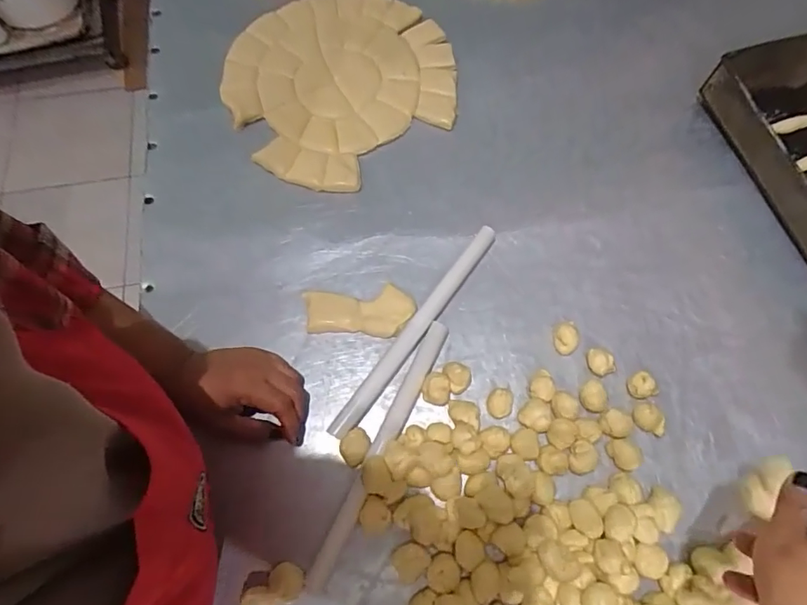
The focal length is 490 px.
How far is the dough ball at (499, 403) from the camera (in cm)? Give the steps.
Edges: (499, 387), (499, 419)
True span: about 3.2 cm
Span in the image = 419 - 387 = 32 px
Distance = focal length * true span / span in the image = 490 * 3.2 / 32 = 49.0 cm
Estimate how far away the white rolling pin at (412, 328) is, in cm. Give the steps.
Edges: (491, 228), (335, 436)
True span: about 27.7 cm
Span in the image = sqrt((491 - 335)^2 + (436 - 228)^2) = 260 px
Distance = focal length * true span / span in the image = 490 * 27.7 / 260 = 52.2 cm
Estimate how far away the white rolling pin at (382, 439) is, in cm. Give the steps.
Edges: (440, 323), (311, 593)
True span: about 28.7 cm
Span in the image = sqrt((440 - 311)^2 + (593 - 323)^2) = 299 px
Distance = focal length * true span / span in the image = 490 * 28.7 / 299 = 47.0 cm
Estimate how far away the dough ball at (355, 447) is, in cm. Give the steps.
Edges: (343, 460), (368, 436)
True span: about 3.4 cm
Span in the image = sqrt((368 - 343)^2 + (460 - 436)^2) = 35 px
Distance = focal length * true span / span in the image = 490 * 3.4 / 35 = 47.6 cm
